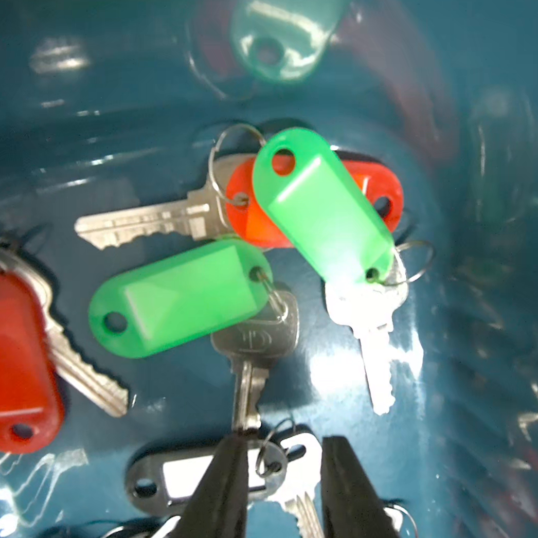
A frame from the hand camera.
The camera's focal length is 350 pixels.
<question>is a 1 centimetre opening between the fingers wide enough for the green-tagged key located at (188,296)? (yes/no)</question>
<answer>No.</answer>
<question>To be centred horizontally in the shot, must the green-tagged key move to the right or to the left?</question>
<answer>right</answer>
